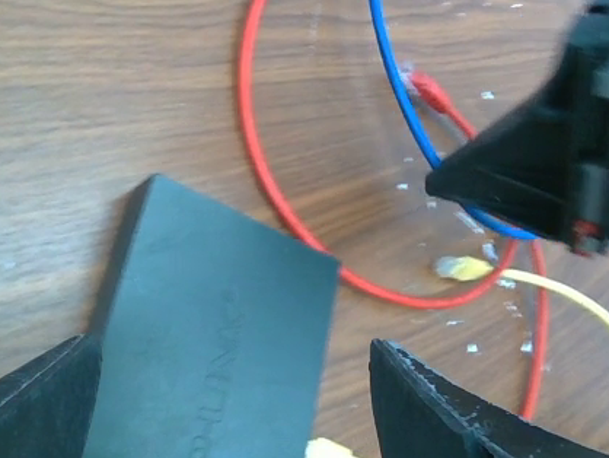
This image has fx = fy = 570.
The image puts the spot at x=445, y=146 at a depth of 14.9 inches.
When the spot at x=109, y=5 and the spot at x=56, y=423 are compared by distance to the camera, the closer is the spot at x=56, y=423.
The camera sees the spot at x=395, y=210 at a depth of 13.3 inches.
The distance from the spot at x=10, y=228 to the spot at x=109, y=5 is 4.4 inches.
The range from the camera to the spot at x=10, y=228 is 8.1 inches.
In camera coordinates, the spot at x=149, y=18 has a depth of 10.4 inches.
